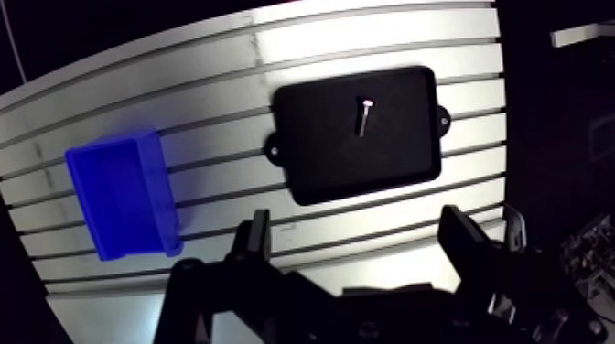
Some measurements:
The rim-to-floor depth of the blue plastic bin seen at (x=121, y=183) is 0.07m.
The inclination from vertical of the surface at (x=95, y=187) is 2°.
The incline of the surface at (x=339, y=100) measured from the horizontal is 1°.
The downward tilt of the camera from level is 70°.
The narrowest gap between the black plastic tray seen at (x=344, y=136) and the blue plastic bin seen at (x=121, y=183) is 0.13m.
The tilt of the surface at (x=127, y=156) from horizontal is 0°.
